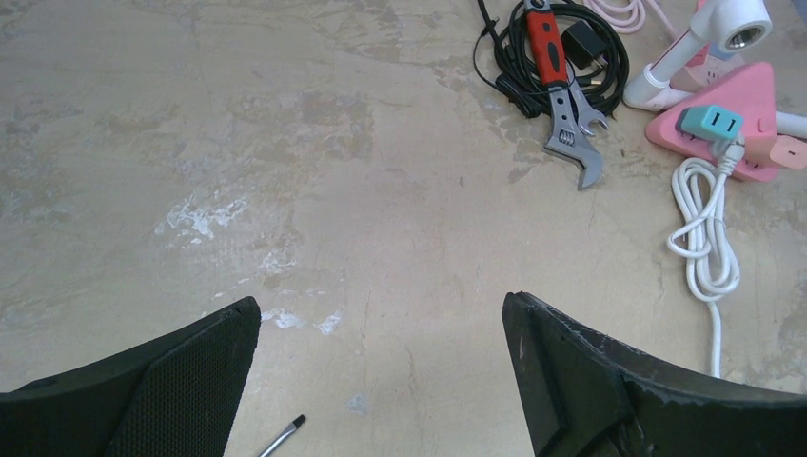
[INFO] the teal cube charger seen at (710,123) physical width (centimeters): 3.6
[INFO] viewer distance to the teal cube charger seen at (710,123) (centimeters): 41.3
